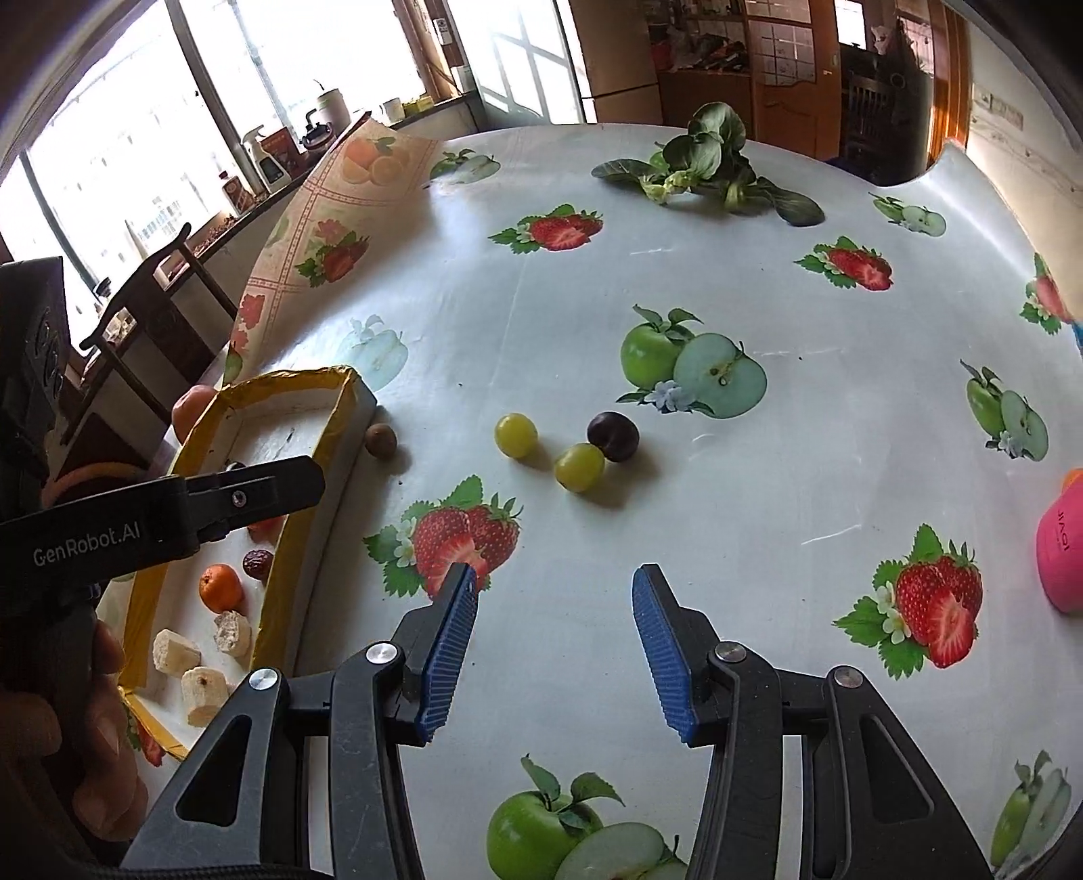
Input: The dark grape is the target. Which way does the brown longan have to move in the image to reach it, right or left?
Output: Right
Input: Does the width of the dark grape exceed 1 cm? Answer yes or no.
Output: Yes
